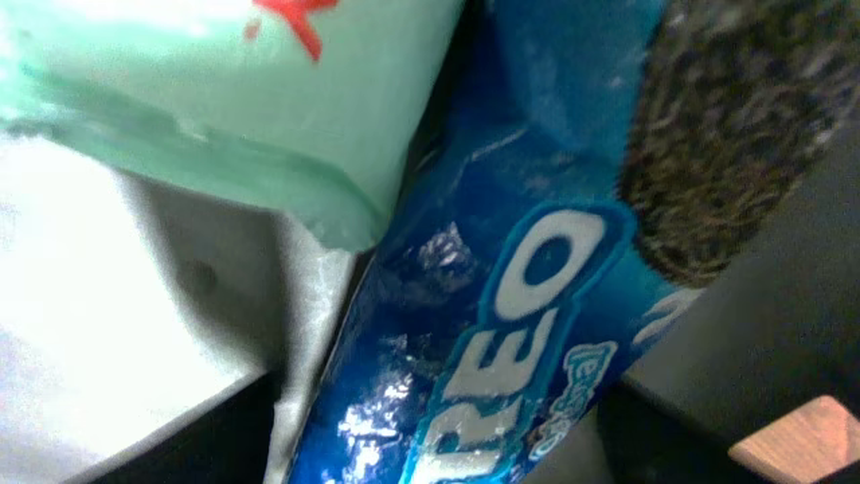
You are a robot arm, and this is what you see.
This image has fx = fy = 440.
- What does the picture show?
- A close-up of a shiny blue Oreo pack beside a pale green package, with a pale surface below and a tan-orange object at the lower right.
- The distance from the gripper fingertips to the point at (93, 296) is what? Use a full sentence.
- The point at (93, 296) is located 67 mm from the end effector's fingertips.
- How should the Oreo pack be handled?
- Grip it gently so the contents don't get crushed.
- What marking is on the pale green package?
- A red mark
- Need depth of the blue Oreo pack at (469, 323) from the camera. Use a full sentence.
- The blue Oreo pack at (469, 323) sits 60 mm from the camera.
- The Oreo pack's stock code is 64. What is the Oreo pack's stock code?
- The Oreo pack's stock code is 64.
